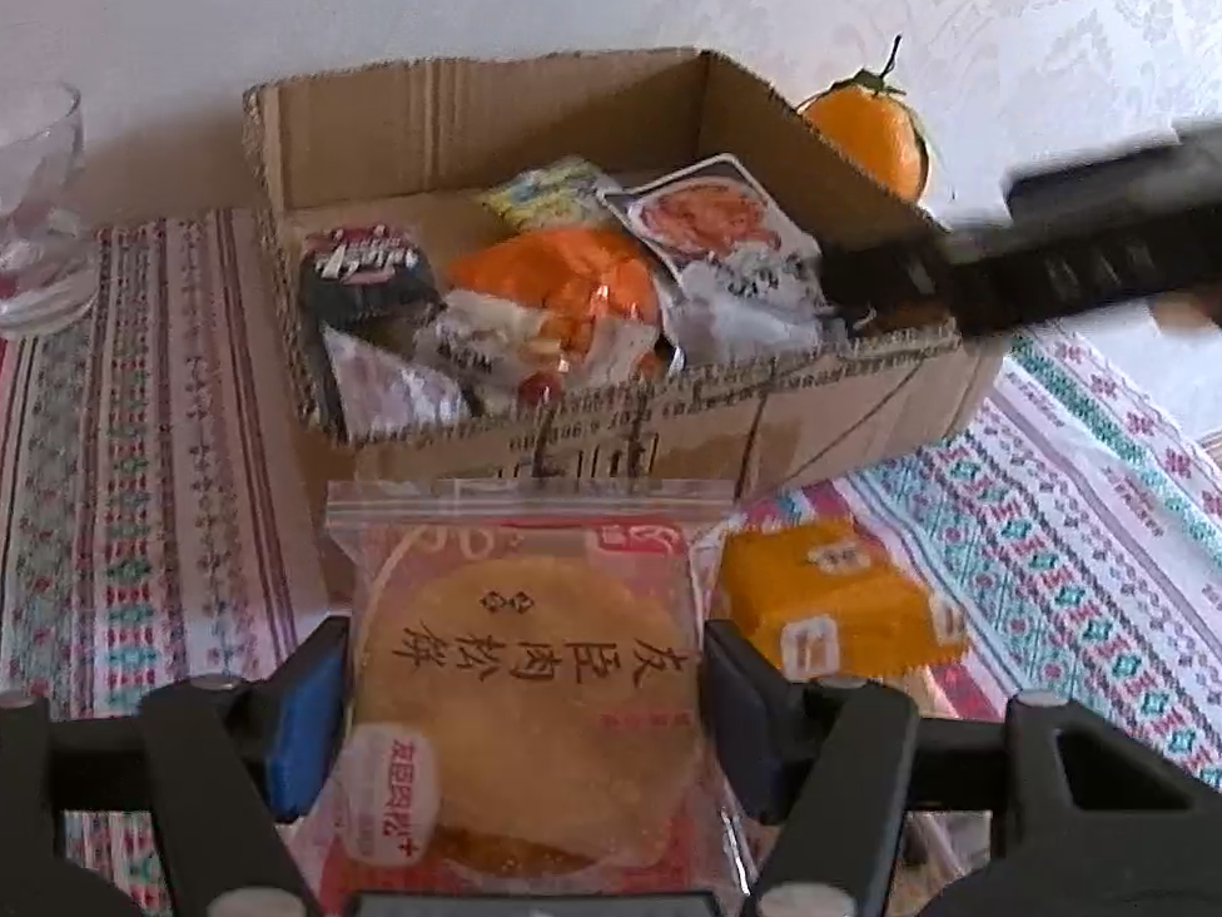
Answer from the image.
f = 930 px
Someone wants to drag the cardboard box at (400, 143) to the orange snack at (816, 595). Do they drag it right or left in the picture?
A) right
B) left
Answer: A)
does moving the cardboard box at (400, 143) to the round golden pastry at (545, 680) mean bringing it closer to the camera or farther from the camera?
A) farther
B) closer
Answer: B)
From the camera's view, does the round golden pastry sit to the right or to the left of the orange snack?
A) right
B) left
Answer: B)
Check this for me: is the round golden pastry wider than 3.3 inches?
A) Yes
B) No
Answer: B)
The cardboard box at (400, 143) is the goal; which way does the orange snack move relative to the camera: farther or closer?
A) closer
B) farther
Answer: B)
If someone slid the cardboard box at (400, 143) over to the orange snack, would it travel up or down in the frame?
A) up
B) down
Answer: B)
